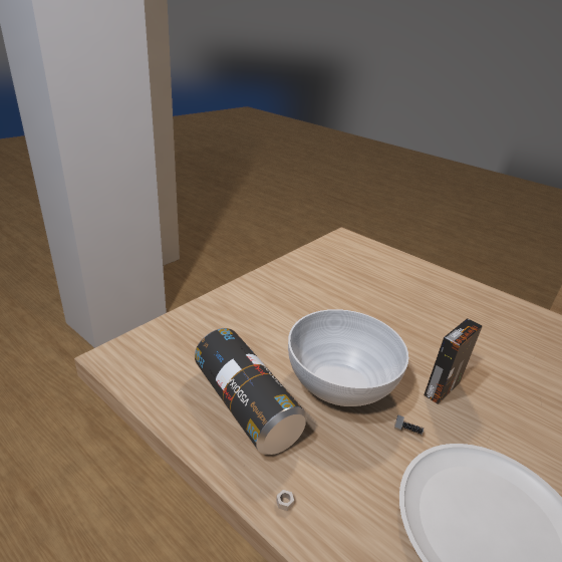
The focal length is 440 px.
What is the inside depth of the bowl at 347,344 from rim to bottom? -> 5.3 centimetres
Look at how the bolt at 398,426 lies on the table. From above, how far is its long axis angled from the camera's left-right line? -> 23°
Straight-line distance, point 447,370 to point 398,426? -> 7.5 centimetres
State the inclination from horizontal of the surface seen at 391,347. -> 75°
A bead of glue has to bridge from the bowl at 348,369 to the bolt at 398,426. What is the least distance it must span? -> 2.2 centimetres
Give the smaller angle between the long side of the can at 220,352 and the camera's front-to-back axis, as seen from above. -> 37°
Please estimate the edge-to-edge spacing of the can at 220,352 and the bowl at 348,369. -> 1.9 centimetres
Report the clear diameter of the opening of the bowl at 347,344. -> 11.9 centimetres
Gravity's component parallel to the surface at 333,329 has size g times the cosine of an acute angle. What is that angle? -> 23°
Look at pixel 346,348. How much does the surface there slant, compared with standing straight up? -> 44°
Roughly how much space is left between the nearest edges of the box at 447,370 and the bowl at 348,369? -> 2.9 centimetres
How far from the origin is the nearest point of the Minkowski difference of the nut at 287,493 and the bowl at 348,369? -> 9.1 centimetres
